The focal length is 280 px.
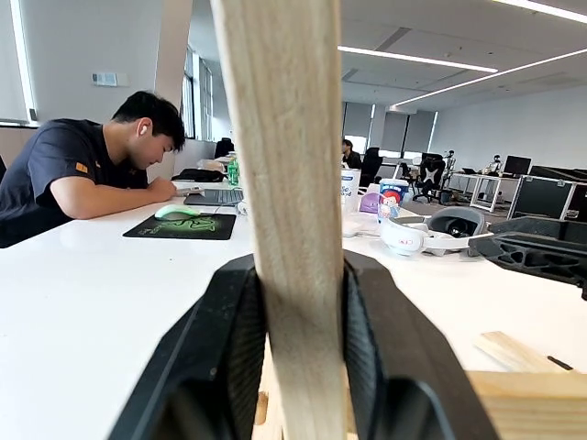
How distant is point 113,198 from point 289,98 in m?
0.92

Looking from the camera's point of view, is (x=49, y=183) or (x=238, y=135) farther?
(x=49, y=183)

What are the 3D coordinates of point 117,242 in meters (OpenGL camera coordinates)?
(-0.390, -0.005, -0.597)

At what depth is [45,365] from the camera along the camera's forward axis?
0.886 ft

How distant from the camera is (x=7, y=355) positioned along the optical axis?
0.28 m

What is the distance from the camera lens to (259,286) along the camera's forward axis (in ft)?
0.25

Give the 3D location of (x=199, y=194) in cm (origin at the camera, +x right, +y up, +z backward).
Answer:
(-42.9, 19.4, -118.7)

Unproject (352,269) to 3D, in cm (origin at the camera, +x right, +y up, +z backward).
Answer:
(1.5, -0.8, -7.7)

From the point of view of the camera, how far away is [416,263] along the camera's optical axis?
623 millimetres

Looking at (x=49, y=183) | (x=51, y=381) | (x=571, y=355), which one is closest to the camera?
(x=51, y=381)

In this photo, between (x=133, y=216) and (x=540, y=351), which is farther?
(x=133, y=216)

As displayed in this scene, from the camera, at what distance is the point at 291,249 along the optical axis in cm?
7.0

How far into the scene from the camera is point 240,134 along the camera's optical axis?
64 millimetres

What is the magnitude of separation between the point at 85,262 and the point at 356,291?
0.58 meters

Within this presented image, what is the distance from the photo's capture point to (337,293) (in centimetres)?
7.4

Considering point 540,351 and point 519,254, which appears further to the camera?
point 540,351

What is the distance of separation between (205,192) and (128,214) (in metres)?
0.42

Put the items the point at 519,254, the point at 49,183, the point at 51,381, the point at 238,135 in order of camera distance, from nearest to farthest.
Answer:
1. the point at 238,135
2. the point at 519,254
3. the point at 51,381
4. the point at 49,183

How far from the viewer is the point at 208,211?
93.9 centimetres

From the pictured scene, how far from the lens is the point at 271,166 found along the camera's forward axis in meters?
0.07

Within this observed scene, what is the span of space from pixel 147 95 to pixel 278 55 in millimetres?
1203

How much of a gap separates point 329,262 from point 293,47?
48mm

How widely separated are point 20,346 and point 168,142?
0.94m
